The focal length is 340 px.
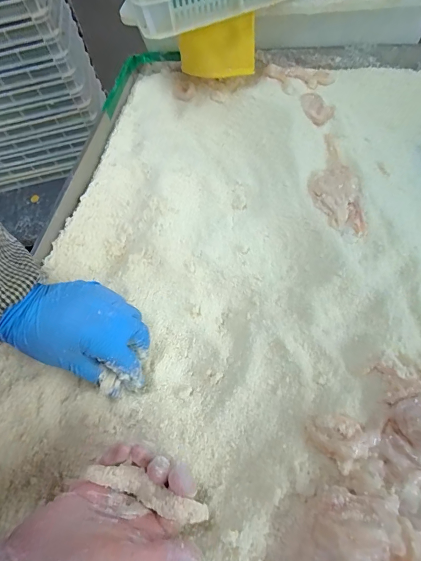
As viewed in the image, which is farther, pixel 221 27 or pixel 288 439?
pixel 221 27

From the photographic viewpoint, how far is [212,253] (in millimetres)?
441

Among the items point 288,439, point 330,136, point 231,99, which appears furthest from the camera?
point 231,99

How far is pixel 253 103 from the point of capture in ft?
1.831

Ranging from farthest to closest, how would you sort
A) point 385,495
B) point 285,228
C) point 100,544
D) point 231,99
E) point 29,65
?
point 29,65 → point 231,99 → point 285,228 → point 385,495 → point 100,544

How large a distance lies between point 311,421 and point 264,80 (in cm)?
53.4

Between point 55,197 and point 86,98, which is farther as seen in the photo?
point 55,197

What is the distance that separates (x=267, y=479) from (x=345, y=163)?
1.352 ft

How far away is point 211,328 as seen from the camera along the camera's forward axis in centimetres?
40.3

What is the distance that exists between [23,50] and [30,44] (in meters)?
0.030

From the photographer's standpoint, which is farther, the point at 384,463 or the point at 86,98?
the point at 86,98

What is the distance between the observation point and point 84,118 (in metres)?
1.304

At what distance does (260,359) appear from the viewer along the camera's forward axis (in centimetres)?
36.7

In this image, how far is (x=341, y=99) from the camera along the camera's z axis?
1.779 ft

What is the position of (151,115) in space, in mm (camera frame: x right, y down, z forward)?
(-101, -284, 584)

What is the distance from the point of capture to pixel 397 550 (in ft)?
0.804

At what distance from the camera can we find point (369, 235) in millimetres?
415

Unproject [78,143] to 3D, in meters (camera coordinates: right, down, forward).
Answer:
(-0.540, -0.559, 1.390)

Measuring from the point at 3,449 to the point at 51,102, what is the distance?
1.266 meters

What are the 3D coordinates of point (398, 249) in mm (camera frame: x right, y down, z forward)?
(223, -36, 404)

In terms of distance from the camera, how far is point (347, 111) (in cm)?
53.8

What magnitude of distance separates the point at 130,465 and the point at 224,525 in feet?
0.311

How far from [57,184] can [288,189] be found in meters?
1.366
